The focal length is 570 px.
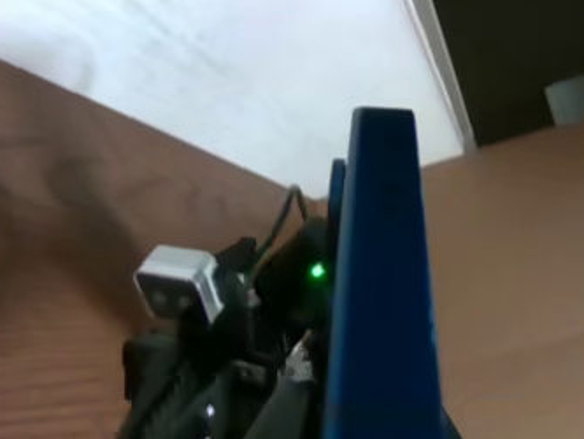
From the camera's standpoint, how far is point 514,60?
847 mm

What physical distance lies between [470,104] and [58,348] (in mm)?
762

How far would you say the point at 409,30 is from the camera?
63.2cm

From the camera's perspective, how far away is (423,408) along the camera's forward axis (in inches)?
2.52

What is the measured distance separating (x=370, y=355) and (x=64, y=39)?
1.777 ft

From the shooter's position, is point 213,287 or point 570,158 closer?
point 213,287

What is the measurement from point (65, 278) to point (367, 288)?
1.717 feet

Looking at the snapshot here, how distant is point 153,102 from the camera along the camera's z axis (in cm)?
68.9

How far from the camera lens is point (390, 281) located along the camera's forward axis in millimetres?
77

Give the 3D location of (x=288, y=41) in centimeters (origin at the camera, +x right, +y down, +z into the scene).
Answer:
(-0.2, -19.1, 60.5)

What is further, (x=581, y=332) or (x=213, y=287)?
(x=581, y=332)

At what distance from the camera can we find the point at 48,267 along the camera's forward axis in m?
0.535

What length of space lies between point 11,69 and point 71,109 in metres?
0.075

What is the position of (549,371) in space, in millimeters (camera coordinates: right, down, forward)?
(499, 294, 1064)

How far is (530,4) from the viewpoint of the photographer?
27.73 inches

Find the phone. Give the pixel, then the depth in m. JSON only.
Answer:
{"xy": [383, 311], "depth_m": 0.074}

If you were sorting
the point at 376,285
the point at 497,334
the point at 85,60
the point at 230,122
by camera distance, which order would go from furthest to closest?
the point at 497,334
the point at 230,122
the point at 85,60
the point at 376,285

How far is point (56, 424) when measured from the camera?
501mm
